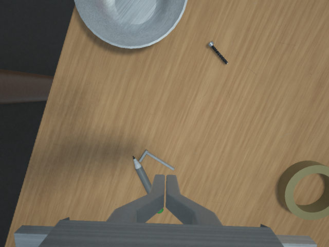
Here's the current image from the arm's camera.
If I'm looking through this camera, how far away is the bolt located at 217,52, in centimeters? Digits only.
33.3

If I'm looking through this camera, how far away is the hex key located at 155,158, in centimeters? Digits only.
36.4

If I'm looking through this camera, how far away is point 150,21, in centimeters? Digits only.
32.8

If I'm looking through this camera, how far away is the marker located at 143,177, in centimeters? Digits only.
36.2

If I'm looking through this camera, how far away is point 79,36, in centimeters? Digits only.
33.7

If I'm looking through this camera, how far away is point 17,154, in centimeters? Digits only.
81.3

